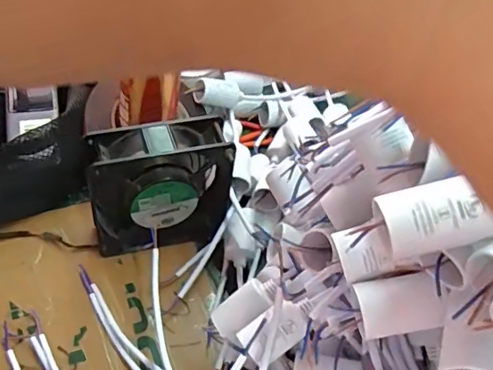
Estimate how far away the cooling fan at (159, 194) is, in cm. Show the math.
Endpoints: (87, 186), (231, 186)
Physical span ≈ 12.7 cm
Span in pixels = 231 − 87 = 144 px
Focal length ≈ 520 px
Depth = focal length × physical span / span in pixels = 520 × 12.7 / 144 = 45.9 cm
